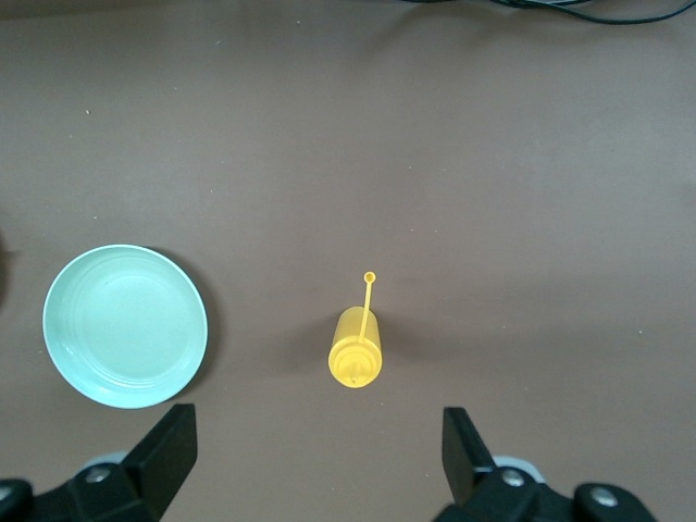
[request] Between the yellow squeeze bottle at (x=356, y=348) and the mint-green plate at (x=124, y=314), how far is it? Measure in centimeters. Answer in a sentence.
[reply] distance from the mint-green plate at (x=124, y=314) to the yellow squeeze bottle at (x=356, y=348) is roughly 32.1 cm
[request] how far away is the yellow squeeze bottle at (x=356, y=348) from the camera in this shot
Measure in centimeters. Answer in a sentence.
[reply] From the lens, the yellow squeeze bottle at (x=356, y=348) is about 36.5 cm away.
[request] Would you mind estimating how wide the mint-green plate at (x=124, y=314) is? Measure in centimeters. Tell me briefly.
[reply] The mint-green plate at (x=124, y=314) is approximately 19.6 cm in width.
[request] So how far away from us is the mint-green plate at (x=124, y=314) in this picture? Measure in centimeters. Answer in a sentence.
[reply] The distance between the lens and the mint-green plate at (x=124, y=314) is 51.5 cm.
